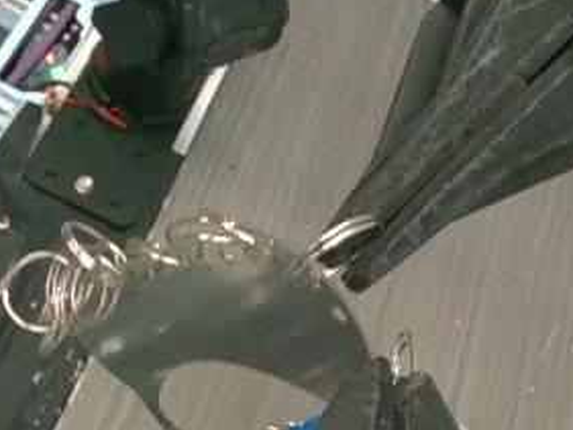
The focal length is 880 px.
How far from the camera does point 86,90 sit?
0.576 metres

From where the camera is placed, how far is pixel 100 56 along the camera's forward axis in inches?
22.41

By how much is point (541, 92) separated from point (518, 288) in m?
0.506

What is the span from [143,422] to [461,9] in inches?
14.39

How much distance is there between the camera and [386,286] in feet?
1.985

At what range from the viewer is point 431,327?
60.3 centimetres

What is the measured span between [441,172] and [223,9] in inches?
13.16

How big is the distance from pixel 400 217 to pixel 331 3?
55.4cm

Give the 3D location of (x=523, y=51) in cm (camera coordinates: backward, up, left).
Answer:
(-16.2, 3.0, -4.4)

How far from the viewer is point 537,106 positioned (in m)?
0.162

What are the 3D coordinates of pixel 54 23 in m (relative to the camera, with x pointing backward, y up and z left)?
(-0.599, 0.121, 0.145)

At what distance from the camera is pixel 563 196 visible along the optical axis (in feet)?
2.306

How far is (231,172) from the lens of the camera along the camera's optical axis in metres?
0.601

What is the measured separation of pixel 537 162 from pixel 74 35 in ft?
1.495

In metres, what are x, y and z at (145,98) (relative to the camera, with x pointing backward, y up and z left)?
(-0.562, 0.070, 0.082)

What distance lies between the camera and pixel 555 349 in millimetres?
634

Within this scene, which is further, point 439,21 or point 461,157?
point 439,21

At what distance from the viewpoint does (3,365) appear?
19.53 inches
